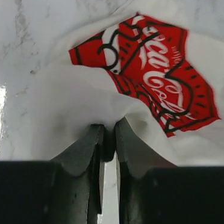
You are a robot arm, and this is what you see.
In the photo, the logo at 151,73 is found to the right of the gripper.
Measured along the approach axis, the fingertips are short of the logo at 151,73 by 0.219 meters.
